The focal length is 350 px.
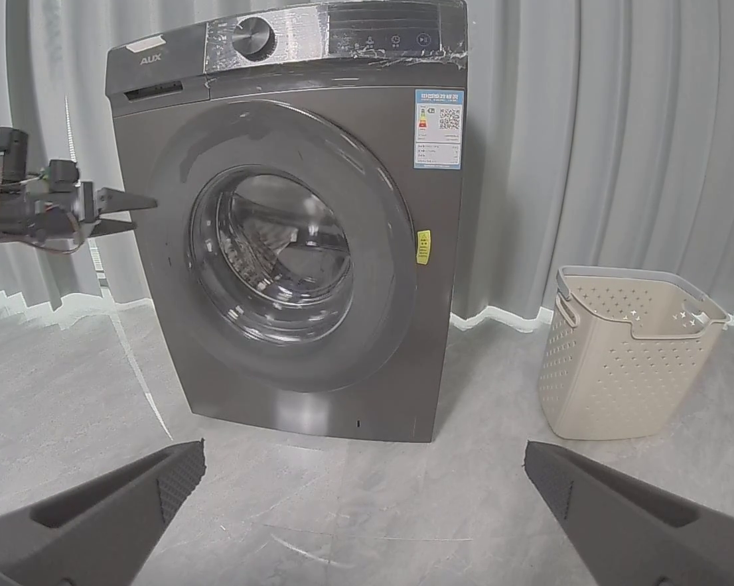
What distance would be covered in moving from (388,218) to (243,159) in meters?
0.229

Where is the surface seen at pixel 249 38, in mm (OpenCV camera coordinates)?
(-162, -350, 386)

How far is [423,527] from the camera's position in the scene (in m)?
0.578

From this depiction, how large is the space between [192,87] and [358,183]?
0.981ft

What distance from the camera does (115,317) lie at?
48.38 inches

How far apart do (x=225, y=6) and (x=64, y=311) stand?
139.7 centimetres

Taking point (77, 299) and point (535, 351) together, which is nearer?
point (535, 351)

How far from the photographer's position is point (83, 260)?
119.8 centimetres

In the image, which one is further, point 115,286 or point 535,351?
point 115,286

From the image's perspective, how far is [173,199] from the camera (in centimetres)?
50.3

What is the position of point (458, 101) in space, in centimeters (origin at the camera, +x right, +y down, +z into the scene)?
(12.7, -25.9, 41.9)

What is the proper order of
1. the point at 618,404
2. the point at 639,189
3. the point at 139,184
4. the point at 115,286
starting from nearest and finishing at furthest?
the point at 139,184, the point at 618,404, the point at 639,189, the point at 115,286

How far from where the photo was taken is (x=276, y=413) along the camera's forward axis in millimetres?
745

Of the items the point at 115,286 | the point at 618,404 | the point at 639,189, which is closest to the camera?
the point at 618,404

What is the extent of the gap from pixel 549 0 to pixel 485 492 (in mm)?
1277

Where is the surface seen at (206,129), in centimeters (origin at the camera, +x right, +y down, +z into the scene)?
(-24.2, -24.6, 45.6)

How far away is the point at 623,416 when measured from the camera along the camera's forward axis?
26.22 inches

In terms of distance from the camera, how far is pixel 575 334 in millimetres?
657

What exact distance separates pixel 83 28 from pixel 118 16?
17.8cm

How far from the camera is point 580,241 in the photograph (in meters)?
1.051

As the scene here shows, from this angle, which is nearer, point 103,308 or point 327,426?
point 327,426

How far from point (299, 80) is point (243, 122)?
0.101m

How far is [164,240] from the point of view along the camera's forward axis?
0.530 metres
